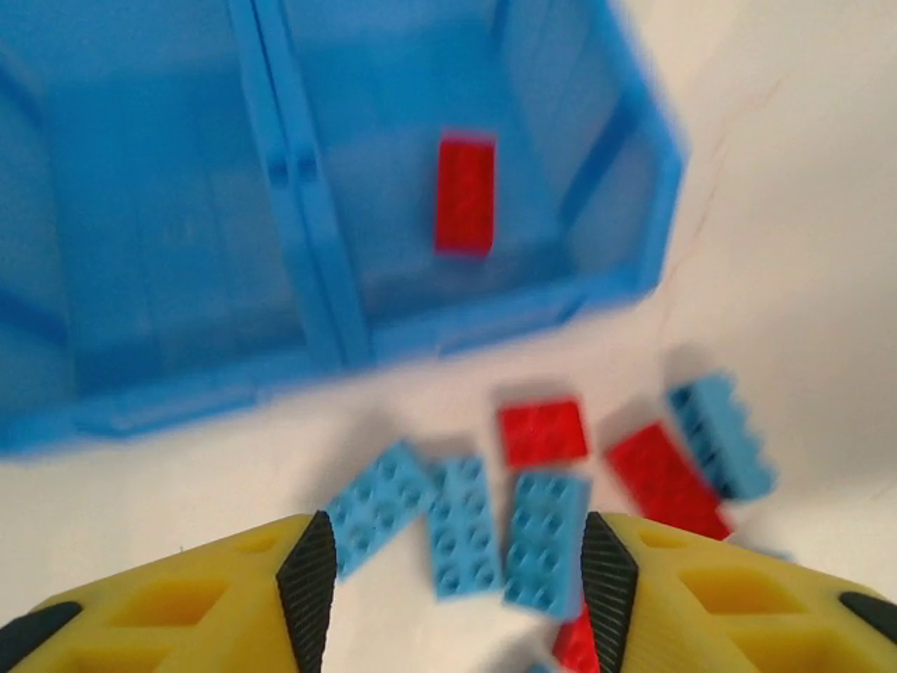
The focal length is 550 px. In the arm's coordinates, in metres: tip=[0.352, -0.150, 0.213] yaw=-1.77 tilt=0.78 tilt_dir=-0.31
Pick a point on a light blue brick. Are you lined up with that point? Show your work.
Light blue brick: at (394, 491)
Going straight down, the gripper lands at: (419, 528)
Gap right in the image ≈ -0.012 m
Gap up in the image ≈ 0.016 m
Image right, in the arm's axes = (cos(yaw), sin(yaw)) = (cos(-1.77), sin(-1.77)) = (-0.198, -0.980)
Image up, in the arm's axes = (-sin(yaw), cos(yaw)) = (0.980, -0.198)
Move = gap right · image right + gap up · image up = -0.012 · (-0.198, -0.980) + 0.016 · (0.980, -0.198) = (0.018, 0.009) m
New position = tip + move = (0.352, -0.150) + (0.018, 0.009) = (0.370, -0.141) m
Distance to move = √(0.018² + 0.009²) = 0.02012 m
Lined up (within 0.02 m)? 0.02012 ≥ 0.02, so no
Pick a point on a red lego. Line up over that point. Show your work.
Red lego: at (466, 189)
Going straight down, the gripper lands at: (419, 528)
Gap right in the image ≈ 0.024 m
Gap up in the image ≈ 0.176 m
Image right, in the arm's axes = (cos(yaw), sin(yaw)) = (cos(-1.77), sin(-1.77)) = (-0.198, -0.980)
Image up, in the arm's axes = (-sin(yaw), cos(yaw)) = (0.980, -0.198)
Move = gap right · image right + gap up · image up = 0.024 · (-0.198, -0.980) + 0.176 · (0.980, -0.198) = (0.168, -0.058) m
New position = tip + move = (0.352, -0.150) + (0.168, -0.058) = (0.520, -0.208) m
Distance to move = √(0.168² + (-0.058)²) = 0.178 m
Lined up before the move (within 0.02 m)? 0.178 ≥ 0.02, so no
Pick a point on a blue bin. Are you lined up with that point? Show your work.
Blue bin: at (219, 161)
Going straight down, the gripper lands at: (419, 528)
Gap right in the image ≈ -0.118 m
Gap up in the image ≈ 0.202 m
Image right, in the arm's axes = (cos(yaw), sin(yaw)) = (cos(-1.77), sin(-1.77)) = (-0.198, -0.980)
Image up, in the arm's axes = (-sin(yaw), cos(yaw)) = (0.980, -0.198)
Move = gap right · image right + gap up · image up = -0.118 · (-0.198, -0.980) + 0.202 · (0.980, -0.198) = (0.221, 0.076) m
New position = tip + move = (0.352, -0.150) + (0.221, 0.076) = (0.573, -0.074) m
Distance to move = √(0.221² + 0.076²) = 0.234 m
Lined up (within 0.02 m)? 0.234 ≥ 0.02, so no
